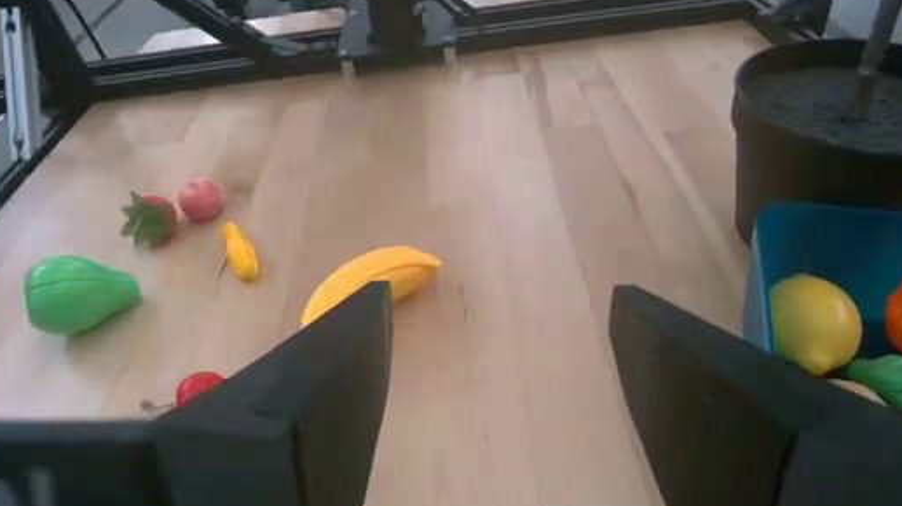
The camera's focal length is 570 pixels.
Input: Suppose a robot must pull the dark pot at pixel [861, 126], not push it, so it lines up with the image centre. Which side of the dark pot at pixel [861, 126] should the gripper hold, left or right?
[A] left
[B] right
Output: [A] left
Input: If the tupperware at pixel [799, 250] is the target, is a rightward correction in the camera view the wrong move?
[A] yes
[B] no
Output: [B] no
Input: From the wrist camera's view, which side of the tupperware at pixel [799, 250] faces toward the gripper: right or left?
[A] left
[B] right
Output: [A] left
